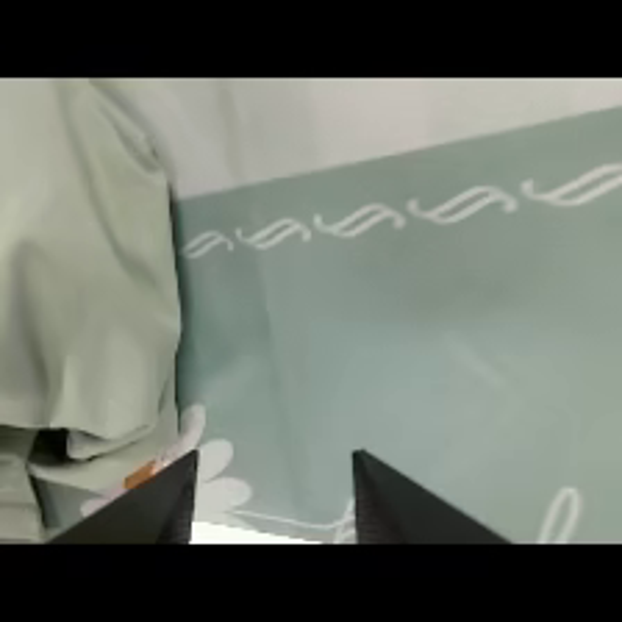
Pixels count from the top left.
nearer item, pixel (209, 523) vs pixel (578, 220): Pixel (578, 220)
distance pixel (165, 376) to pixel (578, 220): 18 cm
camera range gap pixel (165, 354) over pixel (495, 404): 7 cm
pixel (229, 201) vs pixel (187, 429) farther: Pixel (187, 429)
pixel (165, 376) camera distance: 29 cm
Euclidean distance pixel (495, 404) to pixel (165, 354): 14 cm
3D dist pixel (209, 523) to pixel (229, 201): 15 cm
